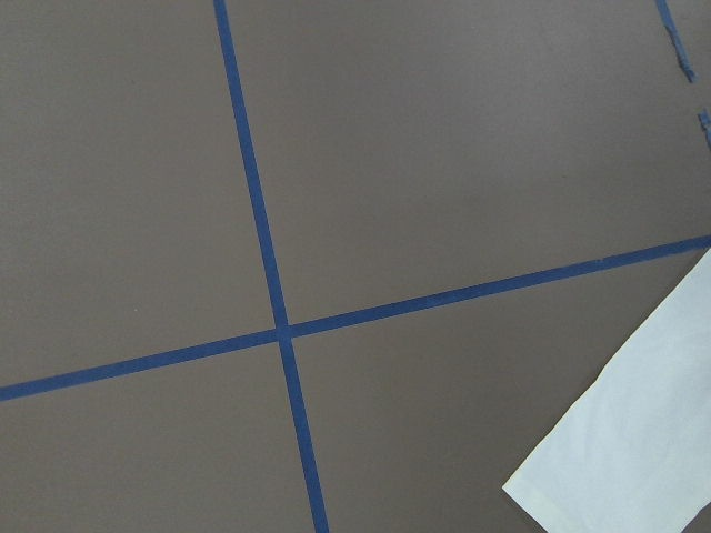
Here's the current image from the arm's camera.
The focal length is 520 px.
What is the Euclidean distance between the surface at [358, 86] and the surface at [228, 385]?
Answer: My estimate is 26.9 cm.
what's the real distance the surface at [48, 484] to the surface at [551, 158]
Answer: That's roughly 46.7 cm.
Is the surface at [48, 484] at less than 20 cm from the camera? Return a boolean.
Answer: False
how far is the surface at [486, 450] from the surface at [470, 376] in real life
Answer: Approximately 5.6 cm.
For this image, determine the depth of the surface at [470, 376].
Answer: About 40.3 cm.
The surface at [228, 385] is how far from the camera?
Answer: Depth: 38.9 cm.
